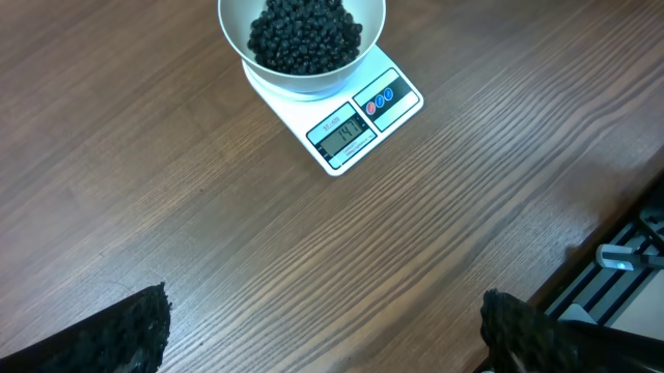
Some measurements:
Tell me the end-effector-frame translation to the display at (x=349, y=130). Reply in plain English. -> The gripper should go 0.018 m right, 0.042 m down and 0.314 m forward.
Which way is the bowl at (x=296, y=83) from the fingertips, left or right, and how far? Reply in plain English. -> For the bowl at (x=296, y=83): 0.037 m left.
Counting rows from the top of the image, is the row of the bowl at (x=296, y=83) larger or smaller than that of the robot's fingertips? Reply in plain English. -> The row number is smaller for the bowl at (x=296, y=83).
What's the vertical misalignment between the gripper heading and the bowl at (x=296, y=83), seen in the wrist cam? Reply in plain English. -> Approximately 0.018 m up.
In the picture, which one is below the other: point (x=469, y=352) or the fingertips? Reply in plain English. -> Point (x=469, y=352) appears below the fingertips in the picture.
